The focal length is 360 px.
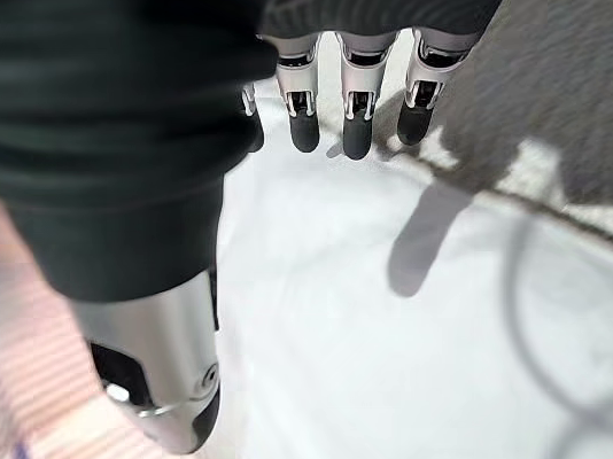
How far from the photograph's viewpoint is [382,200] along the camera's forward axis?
8.81 inches

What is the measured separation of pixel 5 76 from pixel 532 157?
0.197m

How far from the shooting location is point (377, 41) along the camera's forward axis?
0.132 m

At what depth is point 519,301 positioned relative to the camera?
16.7 centimetres

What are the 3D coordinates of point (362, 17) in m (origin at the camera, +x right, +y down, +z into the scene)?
(0.011, -0.042, 0.075)

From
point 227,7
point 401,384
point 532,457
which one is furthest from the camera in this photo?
point 401,384

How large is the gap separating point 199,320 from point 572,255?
0.163 m

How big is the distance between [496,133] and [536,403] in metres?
0.130

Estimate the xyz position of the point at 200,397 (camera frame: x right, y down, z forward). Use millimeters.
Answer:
(-24, 38, 80)

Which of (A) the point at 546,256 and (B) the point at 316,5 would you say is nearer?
(B) the point at 316,5

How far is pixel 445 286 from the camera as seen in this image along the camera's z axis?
189mm

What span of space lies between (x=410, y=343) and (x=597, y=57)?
16.2cm

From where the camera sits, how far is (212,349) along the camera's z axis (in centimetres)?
7.9

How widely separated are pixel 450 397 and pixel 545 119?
0.470 feet

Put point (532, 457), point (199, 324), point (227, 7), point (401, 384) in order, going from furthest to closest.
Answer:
point (401, 384), point (532, 457), point (199, 324), point (227, 7)

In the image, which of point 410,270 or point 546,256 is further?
point 410,270

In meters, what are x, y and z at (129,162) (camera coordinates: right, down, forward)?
(-0.023, -0.009, 0.048)

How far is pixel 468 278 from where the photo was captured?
0.597 ft

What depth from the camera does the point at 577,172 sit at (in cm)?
16.4

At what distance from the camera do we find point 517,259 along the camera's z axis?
0.561ft

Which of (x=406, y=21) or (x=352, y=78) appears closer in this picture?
(x=406, y=21)

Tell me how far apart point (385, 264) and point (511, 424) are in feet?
0.319

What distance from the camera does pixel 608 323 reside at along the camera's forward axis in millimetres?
146
